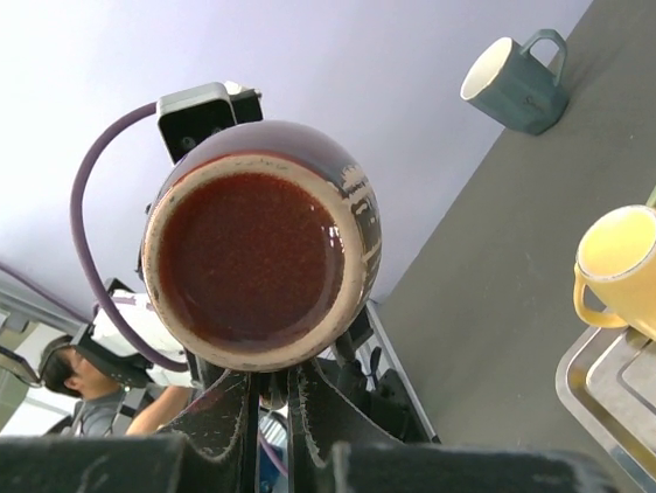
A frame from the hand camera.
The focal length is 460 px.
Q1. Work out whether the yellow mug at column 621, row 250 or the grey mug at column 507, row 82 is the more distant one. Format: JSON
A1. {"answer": "grey mug"}

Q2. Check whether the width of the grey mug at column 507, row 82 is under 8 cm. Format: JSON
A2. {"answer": false}

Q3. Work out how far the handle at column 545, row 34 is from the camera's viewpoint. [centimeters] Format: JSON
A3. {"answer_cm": 51.6}

